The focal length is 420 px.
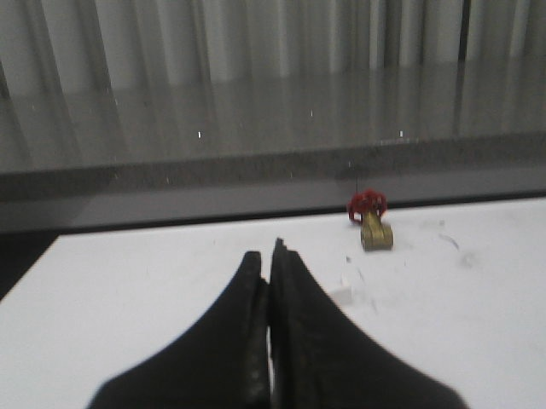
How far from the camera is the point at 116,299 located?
0.44 metres

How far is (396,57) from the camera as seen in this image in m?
1.15

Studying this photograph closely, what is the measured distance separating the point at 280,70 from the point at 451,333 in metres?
0.89

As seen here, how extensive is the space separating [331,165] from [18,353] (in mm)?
398

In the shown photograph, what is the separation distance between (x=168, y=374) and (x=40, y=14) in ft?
4.18

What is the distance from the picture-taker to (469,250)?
0.47 m

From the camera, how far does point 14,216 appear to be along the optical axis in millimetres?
589

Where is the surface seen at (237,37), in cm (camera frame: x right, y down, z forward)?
(-9.5, -38.8, 110.2)

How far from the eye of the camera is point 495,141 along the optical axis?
0.54 m

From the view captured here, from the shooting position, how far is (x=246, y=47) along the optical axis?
3.700ft

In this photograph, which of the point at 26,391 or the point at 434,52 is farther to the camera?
the point at 434,52

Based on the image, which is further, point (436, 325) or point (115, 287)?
point (115, 287)

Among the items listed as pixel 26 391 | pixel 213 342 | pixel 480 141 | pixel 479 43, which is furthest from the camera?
pixel 479 43

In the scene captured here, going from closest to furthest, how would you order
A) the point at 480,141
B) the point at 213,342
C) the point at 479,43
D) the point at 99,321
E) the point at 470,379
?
1. the point at 213,342
2. the point at 470,379
3. the point at 99,321
4. the point at 480,141
5. the point at 479,43

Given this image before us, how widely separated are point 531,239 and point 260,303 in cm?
49.3

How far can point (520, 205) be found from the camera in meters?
0.57

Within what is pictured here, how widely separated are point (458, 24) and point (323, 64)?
14.05 inches

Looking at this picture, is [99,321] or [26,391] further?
[99,321]

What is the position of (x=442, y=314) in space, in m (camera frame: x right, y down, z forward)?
(0.153, 0.117, 0.382)

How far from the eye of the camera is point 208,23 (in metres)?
1.07

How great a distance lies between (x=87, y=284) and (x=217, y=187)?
0.20 meters

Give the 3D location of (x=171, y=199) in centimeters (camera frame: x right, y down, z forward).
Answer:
(-14.1, 2.0, 58.0)

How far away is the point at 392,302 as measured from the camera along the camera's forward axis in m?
0.40
